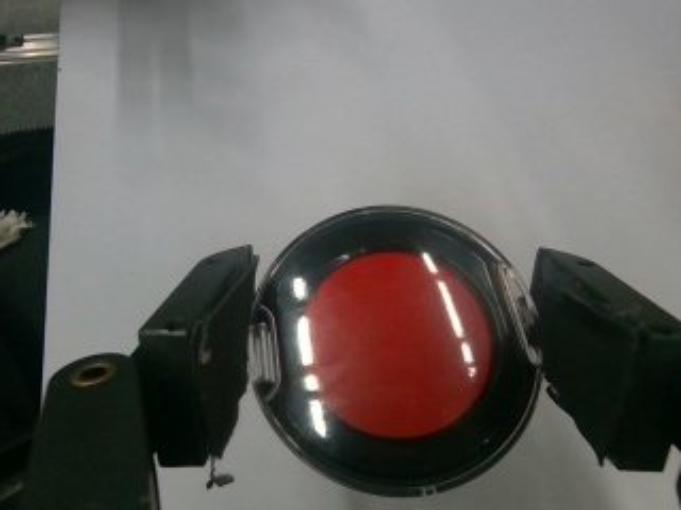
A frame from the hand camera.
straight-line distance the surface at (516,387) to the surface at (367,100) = 20.0 cm
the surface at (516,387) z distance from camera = 7.5 cm
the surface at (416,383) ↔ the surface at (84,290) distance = 16.8 cm
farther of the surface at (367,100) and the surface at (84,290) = the surface at (367,100)
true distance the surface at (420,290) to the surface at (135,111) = 21.1 cm
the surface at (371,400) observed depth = 7.4 cm
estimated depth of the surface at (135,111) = 23.8 cm
